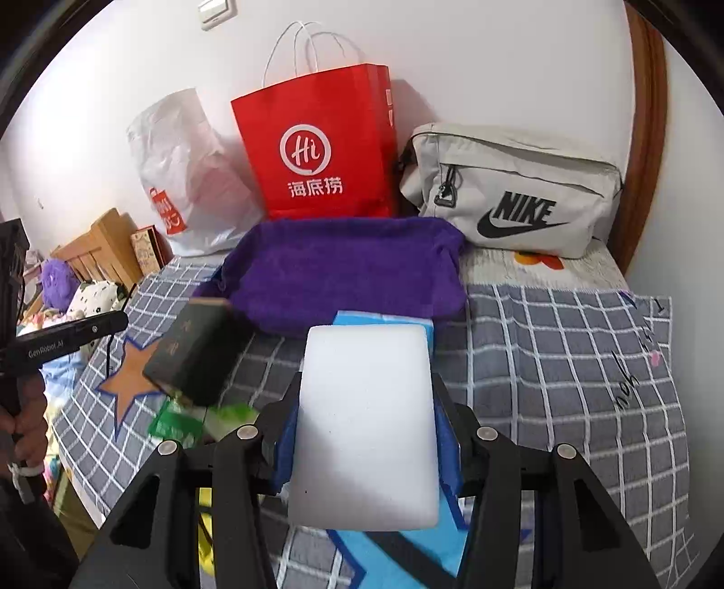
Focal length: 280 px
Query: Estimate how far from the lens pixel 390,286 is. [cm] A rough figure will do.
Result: 35 cm
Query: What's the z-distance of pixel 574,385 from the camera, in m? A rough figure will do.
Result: 0.22 m
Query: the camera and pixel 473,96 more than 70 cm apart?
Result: No
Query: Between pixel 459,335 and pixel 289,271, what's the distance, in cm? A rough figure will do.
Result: 26 cm
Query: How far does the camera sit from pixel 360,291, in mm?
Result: 352 mm
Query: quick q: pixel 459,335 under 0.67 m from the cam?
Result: Yes
